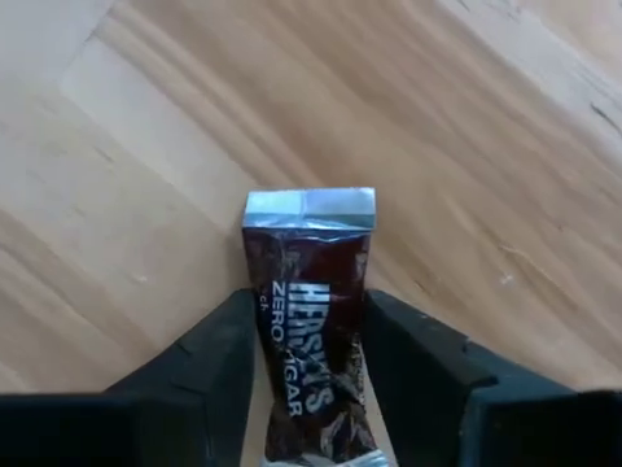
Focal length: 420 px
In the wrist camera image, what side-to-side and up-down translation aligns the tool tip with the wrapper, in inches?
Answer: 0.1 inches left and 0.9 inches up
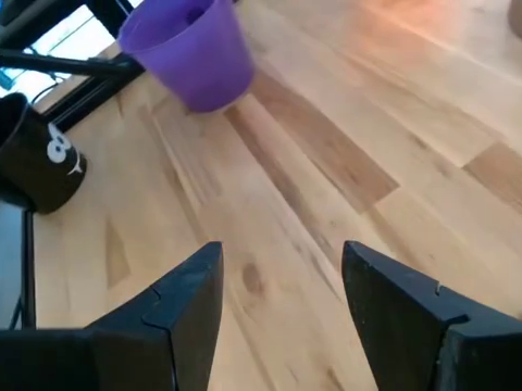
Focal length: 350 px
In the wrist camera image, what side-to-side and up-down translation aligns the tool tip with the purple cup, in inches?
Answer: 3.5 inches left and 3.3 inches up
